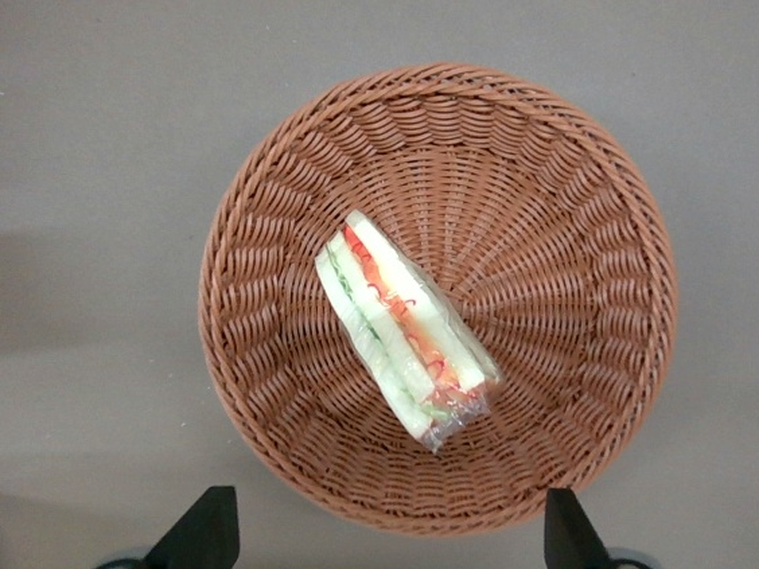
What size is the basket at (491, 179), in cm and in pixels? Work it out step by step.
True size ≈ 29.0 cm
Opposite edges: (199, 299), (676, 299)
Size in the image = 676 − 199 = 477 px
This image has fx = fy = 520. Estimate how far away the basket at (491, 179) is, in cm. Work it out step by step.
Depth = focal length × true size ÷ size in the image = 520 × 29.0 ÷ 477 = 31.6 cm
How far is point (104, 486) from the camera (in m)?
0.401
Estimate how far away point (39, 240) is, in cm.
36.6
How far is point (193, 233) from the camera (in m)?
0.365
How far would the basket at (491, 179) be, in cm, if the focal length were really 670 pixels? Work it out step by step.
Depth = focal length × true size ÷ size in the image = 670 × 29.0 ÷ 477 = 40.7 cm
